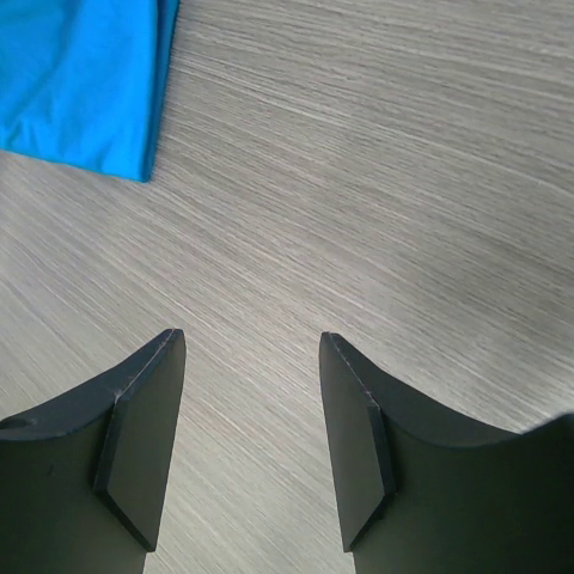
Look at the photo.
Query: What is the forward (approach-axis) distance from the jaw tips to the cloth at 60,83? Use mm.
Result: Around 266 millimetres.
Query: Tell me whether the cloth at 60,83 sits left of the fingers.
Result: Yes.
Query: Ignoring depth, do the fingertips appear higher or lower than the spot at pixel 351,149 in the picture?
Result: Lower.
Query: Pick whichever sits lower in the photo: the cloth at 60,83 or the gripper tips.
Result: The gripper tips.
